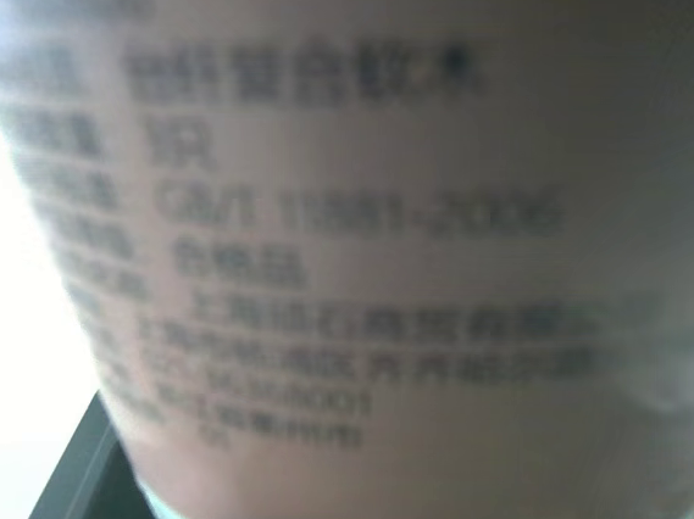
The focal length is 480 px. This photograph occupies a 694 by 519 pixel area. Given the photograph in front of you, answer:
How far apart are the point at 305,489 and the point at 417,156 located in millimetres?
48

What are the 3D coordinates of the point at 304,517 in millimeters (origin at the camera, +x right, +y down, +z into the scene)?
(-6, 37, 69)

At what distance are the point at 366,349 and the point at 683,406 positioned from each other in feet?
0.137

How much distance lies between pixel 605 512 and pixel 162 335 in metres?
0.065

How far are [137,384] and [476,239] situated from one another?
0.051 meters

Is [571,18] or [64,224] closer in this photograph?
[571,18]

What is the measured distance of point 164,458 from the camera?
0.074m

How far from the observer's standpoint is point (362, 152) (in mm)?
46

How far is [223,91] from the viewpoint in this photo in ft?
0.150

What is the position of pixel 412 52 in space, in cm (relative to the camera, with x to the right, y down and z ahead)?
(0.6, -1.8, 4.0)

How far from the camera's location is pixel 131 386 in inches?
2.67

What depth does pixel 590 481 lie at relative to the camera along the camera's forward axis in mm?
61

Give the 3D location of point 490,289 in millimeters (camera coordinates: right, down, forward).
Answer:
(14, 3, 48)

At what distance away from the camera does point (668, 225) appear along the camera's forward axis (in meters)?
0.048

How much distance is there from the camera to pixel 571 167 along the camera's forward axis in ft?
0.142

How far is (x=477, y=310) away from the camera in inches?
1.93

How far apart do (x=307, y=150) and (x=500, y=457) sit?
0.140 ft

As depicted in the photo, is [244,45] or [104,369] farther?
[104,369]

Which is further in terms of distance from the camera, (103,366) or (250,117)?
(103,366)

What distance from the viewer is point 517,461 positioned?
58 millimetres
